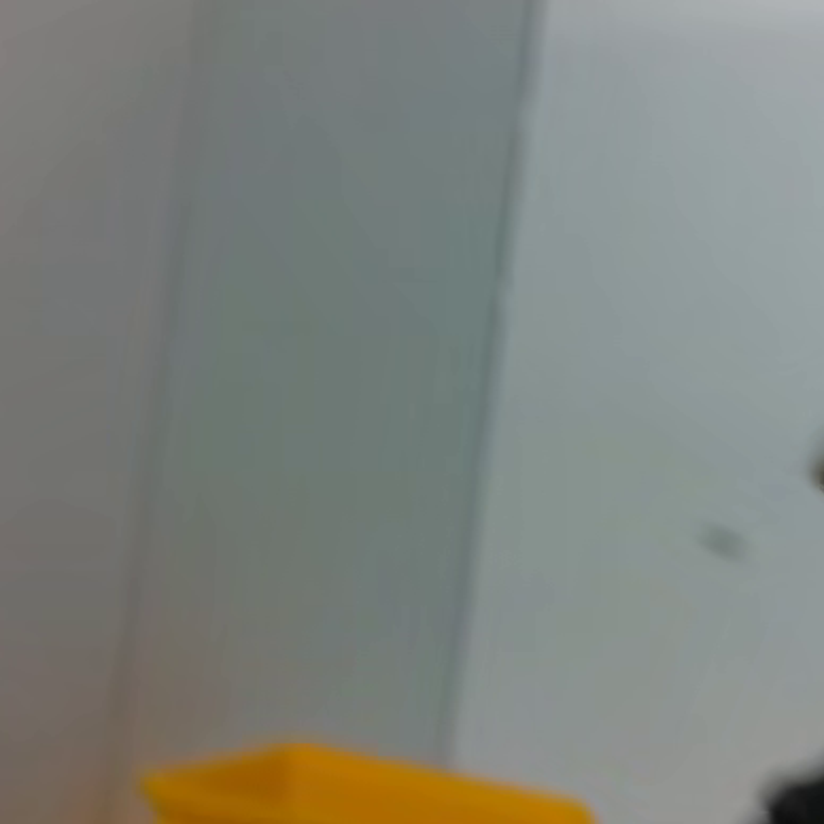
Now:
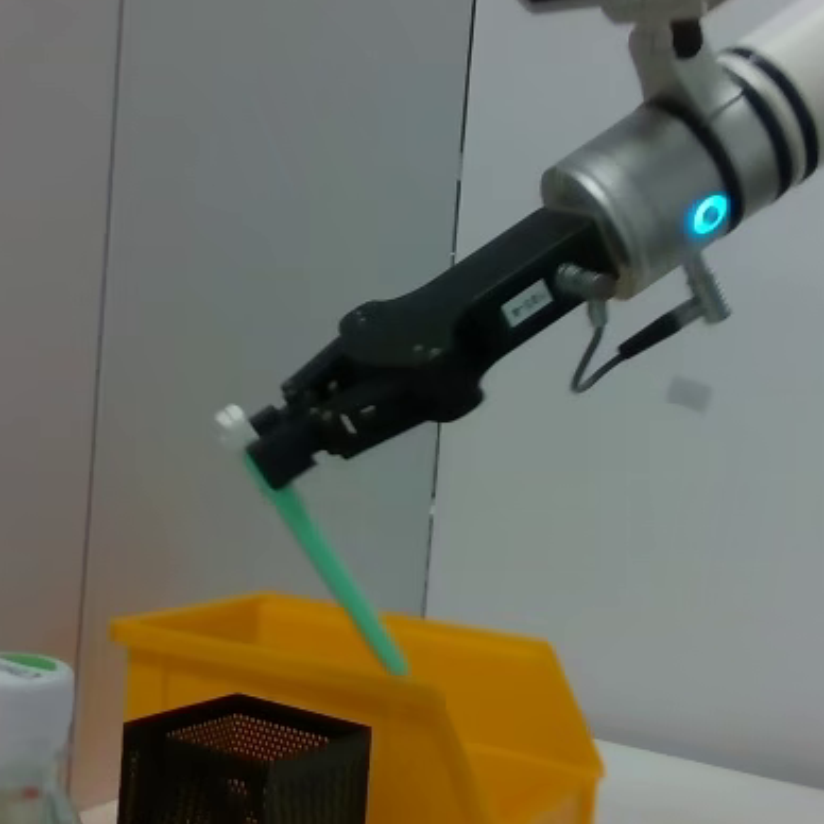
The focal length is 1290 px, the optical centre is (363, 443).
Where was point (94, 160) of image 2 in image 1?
[141, 317]
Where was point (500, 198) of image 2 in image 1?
[528, 341]
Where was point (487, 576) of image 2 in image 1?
[513, 717]
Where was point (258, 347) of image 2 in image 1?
[291, 491]
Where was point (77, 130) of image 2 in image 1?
[126, 289]
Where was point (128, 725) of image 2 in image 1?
out of view
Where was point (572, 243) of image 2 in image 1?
moved
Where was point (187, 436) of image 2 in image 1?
[221, 582]
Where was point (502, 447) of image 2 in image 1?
[529, 586]
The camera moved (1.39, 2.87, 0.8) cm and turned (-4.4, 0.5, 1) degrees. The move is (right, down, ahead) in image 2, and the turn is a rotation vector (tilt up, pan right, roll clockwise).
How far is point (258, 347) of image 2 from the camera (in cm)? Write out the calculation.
Same point in image 1: (291, 491)
Lens distortion: small
Corrected for the turn = (291, 491) rotated by (4.4, -0.5, -1) degrees = (280, 393)
Disparity in y = 393 − 347 = 46 px
Pixels from centre = 393 − 443 = -50 px
Depth = (focal length × move down − pixels from centre × move ahead) / disparity = (1290 × 2.87 − (-50) × 0.8) / 46 = (3702.3 − (-40)) / 46 = 3742.3 / 46 = 81.4 cm
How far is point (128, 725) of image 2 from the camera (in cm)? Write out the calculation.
Same point in image 1: out of view, so can't triangulate
Depth ≈ 50.5 cm
